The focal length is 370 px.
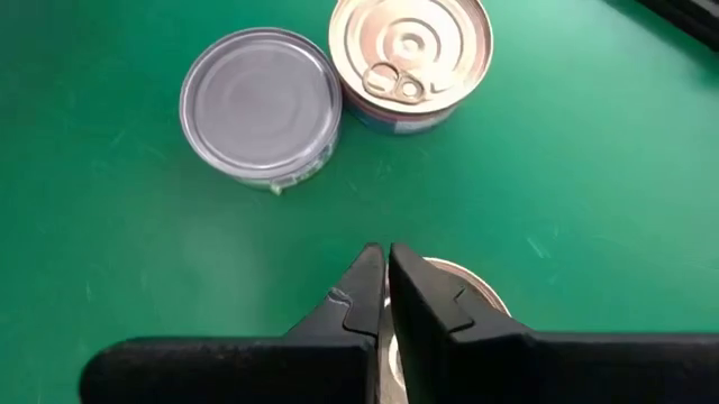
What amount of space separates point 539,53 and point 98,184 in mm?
291

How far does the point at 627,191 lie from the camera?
22.2 centimetres

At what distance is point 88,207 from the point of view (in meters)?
0.216

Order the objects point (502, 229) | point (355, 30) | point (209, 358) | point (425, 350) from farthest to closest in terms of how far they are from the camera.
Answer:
point (502, 229), point (355, 30), point (425, 350), point (209, 358)

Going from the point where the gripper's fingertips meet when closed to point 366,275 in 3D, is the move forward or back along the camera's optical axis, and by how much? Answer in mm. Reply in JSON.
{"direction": "back", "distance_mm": 28}

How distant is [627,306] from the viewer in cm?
20.9

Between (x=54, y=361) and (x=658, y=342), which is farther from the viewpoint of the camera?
(x=54, y=361)

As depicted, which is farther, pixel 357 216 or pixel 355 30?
pixel 357 216

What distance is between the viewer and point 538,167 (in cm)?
22.4

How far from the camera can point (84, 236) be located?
0.698 feet

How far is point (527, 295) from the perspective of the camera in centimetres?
21.0

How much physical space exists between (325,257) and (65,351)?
0.501 ft

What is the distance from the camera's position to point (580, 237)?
217mm

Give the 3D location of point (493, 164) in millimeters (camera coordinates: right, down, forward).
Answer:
(84, -22, 225)

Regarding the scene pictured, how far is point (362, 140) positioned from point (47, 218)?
0.193 metres

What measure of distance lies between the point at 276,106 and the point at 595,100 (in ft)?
0.659

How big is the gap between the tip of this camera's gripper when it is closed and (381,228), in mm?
107

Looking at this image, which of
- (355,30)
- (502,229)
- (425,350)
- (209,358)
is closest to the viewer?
(209,358)

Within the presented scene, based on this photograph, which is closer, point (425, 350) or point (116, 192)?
point (425, 350)

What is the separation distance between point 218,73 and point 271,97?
3.2 cm

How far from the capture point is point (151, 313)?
0.674ft

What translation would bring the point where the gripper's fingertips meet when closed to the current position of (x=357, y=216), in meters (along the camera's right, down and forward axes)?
(-0.010, -0.009, 0.108)

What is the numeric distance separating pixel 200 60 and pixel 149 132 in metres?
0.062

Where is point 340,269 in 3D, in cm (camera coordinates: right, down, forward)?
(-1.0, 4.1, 21.1)

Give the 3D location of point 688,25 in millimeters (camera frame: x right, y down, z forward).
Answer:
(214, -113, 235)

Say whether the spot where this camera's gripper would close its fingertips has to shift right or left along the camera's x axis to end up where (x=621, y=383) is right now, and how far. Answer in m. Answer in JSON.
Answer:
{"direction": "right", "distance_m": 0.017}

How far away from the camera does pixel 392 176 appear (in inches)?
8.75
